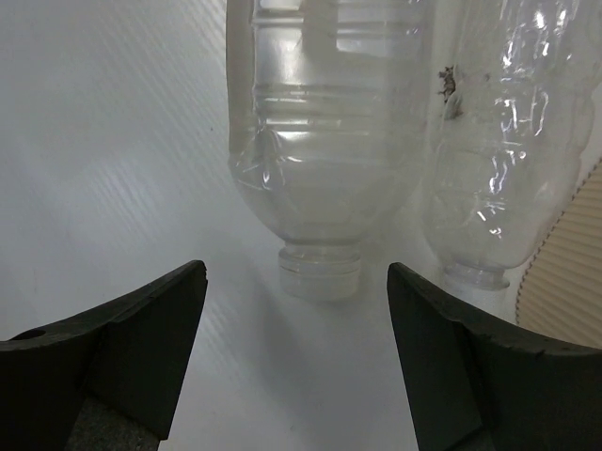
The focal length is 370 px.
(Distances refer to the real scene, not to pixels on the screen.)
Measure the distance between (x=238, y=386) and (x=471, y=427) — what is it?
7.55 inches

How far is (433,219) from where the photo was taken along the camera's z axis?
0.219 m

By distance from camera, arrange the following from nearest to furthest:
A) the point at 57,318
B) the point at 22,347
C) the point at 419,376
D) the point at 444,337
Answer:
the point at 22,347, the point at 444,337, the point at 419,376, the point at 57,318

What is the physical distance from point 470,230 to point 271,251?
0.115 m

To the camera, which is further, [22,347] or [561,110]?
[561,110]

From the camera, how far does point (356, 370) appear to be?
23.5cm

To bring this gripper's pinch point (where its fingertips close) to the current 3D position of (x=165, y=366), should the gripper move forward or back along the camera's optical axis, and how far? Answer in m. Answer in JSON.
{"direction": "back", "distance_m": 0.041}

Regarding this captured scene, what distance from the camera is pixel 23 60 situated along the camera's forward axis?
0.202 metres

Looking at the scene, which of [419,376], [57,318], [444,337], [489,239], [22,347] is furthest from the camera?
[57,318]

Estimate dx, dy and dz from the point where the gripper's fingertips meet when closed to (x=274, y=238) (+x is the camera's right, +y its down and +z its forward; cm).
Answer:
(-1.5, -1.0, 7.1)

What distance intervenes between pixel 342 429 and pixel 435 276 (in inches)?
4.68

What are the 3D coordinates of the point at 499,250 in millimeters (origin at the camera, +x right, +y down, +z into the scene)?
(101, 15, 195)

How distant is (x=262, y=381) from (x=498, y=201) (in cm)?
18.0

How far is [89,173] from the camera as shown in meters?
0.212

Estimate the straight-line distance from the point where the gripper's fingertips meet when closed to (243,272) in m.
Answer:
0.082

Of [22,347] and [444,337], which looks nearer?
[22,347]

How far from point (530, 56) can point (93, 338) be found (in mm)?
241

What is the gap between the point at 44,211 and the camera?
0.216 m

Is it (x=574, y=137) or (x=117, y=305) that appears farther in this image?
(x=574, y=137)

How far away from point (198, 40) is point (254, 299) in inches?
5.97

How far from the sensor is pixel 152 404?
0.100 m

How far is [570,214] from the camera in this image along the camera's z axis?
20.9 centimetres

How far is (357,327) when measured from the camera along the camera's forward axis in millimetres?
230

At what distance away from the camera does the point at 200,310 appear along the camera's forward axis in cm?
14.3

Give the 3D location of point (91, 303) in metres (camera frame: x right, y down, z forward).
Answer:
(-0.134, 0.050, 0.225)

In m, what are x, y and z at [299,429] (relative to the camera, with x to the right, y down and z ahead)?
(-0.006, 0.137, 0.241)

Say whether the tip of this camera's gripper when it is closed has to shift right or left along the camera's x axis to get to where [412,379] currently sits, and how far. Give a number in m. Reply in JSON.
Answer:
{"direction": "right", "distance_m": 0.038}
